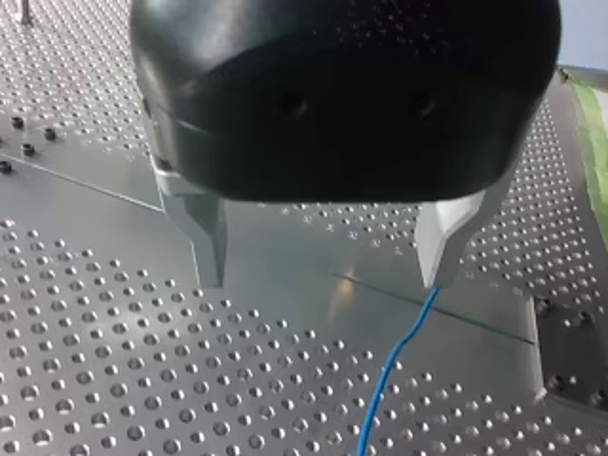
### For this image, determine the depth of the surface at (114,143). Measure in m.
0.498 meters

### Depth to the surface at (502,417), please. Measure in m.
0.367 meters

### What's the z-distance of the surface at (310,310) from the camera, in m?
0.397 meters

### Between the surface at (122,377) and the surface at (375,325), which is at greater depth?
the surface at (375,325)

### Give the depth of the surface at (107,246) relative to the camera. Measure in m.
0.395 meters

